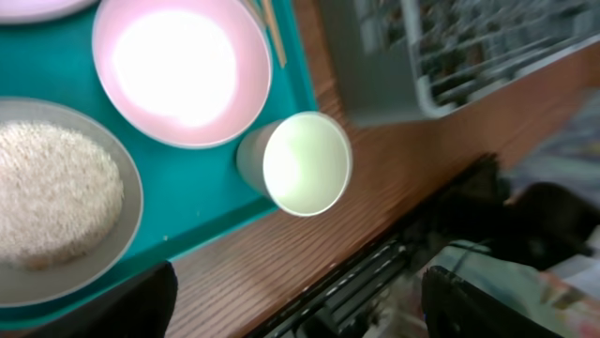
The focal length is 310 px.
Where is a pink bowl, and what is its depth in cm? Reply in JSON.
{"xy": [182, 55], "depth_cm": 24.4}
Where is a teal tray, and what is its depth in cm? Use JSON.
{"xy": [201, 202], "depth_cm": 27.3}
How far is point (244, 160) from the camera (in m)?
0.26
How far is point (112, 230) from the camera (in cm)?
22.1
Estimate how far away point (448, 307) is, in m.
0.08
